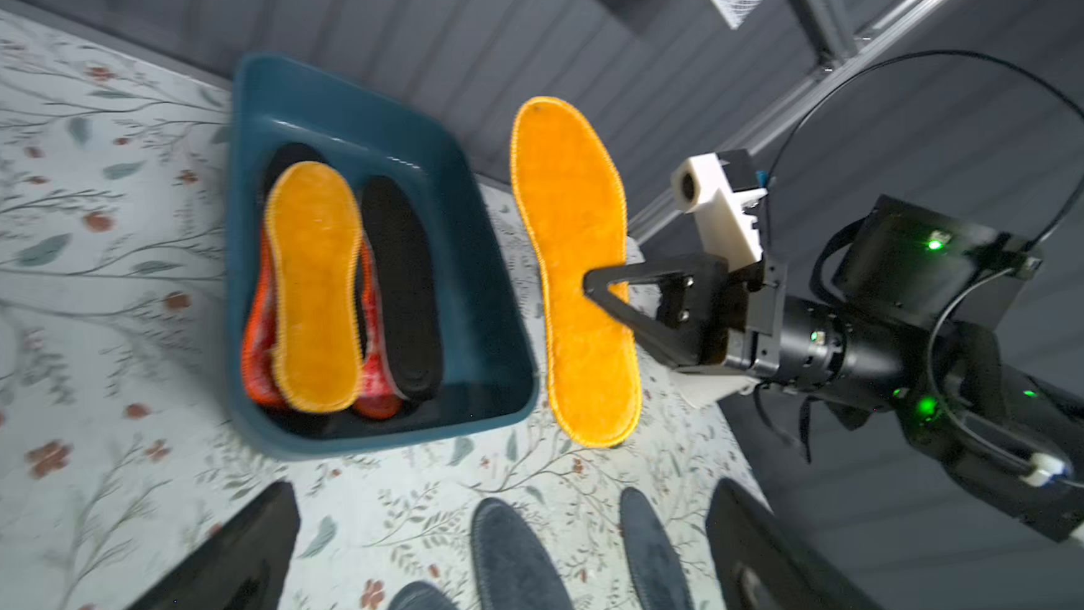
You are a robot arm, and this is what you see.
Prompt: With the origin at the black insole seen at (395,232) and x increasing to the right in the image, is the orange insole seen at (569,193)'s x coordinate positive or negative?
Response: positive

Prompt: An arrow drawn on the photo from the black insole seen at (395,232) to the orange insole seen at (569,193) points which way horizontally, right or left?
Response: right

